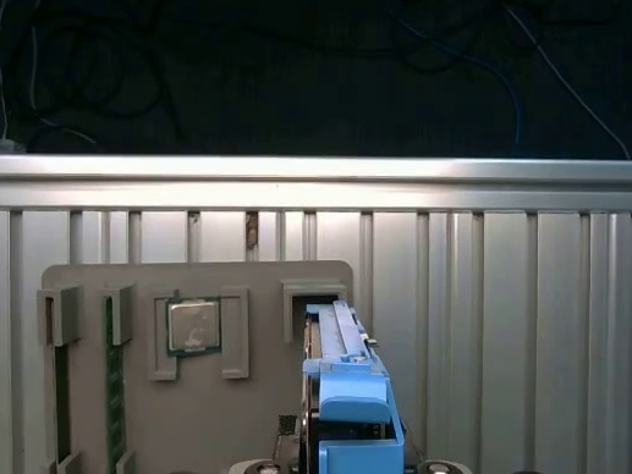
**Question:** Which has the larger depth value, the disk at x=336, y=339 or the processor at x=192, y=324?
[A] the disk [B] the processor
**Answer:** [B]

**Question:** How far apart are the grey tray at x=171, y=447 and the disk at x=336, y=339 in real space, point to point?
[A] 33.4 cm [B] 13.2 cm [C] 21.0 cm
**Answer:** [C]

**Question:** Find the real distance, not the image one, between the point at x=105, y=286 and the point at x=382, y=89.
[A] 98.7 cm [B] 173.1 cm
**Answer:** [A]

